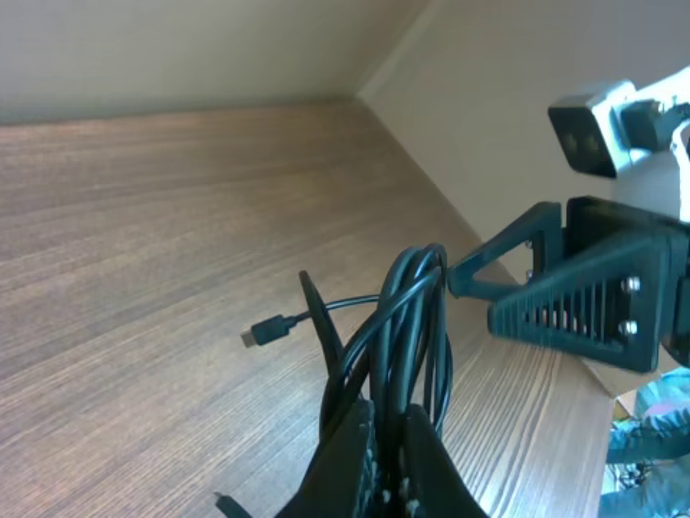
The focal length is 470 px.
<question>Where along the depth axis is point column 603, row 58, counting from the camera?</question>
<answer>71.4 centimetres</answer>
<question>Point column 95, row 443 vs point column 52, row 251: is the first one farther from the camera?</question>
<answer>No</answer>
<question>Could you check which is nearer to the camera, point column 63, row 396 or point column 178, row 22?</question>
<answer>Point column 63, row 396</answer>
